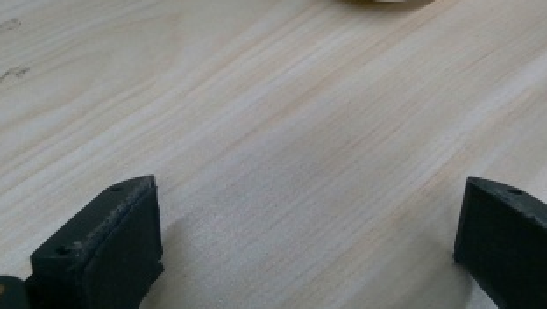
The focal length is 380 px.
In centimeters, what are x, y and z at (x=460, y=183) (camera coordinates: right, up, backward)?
(5.8, -0.9, -11.7)

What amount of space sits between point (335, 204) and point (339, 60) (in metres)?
0.059

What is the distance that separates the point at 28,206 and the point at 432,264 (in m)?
0.119

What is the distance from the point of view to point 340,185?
0.381 ft

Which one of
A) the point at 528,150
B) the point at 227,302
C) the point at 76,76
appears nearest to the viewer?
the point at 227,302

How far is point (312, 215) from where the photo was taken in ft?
0.364

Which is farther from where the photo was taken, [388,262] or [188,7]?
[188,7]

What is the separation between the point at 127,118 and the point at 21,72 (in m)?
0.050

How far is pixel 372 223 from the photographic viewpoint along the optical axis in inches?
4.35

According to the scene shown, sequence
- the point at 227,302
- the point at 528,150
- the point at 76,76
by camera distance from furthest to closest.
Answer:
1. the point at 76,76
2. the point at 528,150
3. the point at 227,302

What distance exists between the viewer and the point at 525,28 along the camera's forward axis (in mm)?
152

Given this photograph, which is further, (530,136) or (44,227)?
(530,136)

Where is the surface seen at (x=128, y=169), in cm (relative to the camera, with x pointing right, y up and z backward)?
(-4.4, -0.5, -11.5)

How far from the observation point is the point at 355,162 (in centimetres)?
12.0

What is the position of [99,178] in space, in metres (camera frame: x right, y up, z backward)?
(-0.051, -0.007, -0.111)

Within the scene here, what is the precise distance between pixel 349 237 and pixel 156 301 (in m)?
0.054

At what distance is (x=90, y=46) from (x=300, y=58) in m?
0.082

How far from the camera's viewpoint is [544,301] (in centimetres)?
6.1

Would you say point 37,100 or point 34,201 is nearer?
point 34,201

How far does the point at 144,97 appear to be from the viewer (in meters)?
0.136

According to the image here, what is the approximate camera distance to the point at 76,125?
130 mm

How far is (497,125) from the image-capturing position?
0.417 ft
